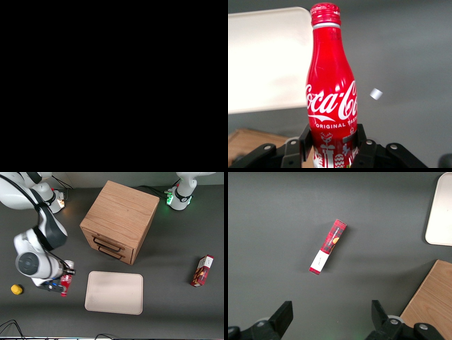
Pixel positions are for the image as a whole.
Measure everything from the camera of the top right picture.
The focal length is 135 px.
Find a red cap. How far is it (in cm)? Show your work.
Pixel: (325, 11)
Endpoints: (311, 14), (340, 13)
Size in pixels = √((340 - 311)² + (14 - 13)²) = 29 px
Physical size ≈ 2.6 cm
Depth = focal length × physical size / size in pixels = 135 × 2.6 / 29 = 12.1 cm
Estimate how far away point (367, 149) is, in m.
0.10
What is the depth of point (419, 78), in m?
0.40
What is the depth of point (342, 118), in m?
0.12
